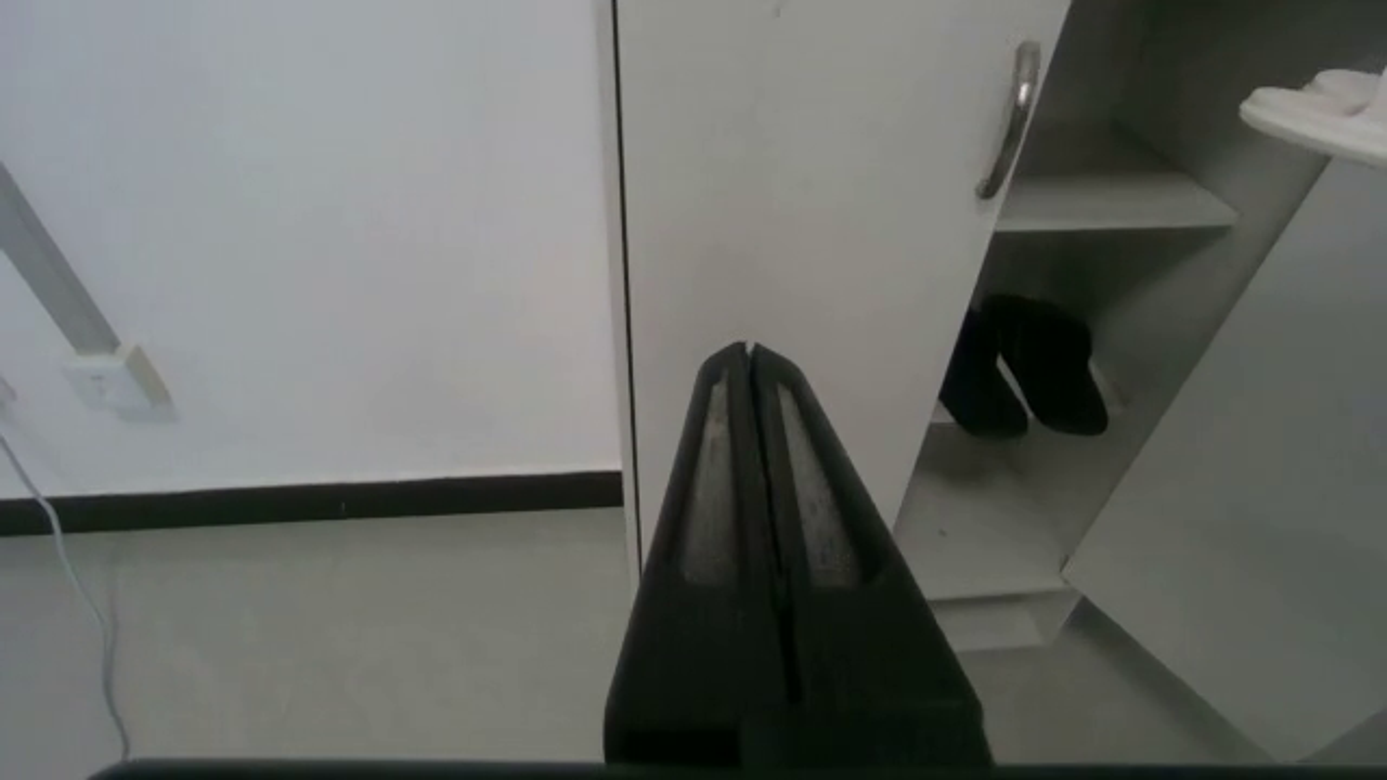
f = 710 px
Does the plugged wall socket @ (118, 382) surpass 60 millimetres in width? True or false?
true
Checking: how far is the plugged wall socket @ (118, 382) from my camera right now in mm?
826 millimetres
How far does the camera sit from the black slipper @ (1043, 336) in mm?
786 millimetres
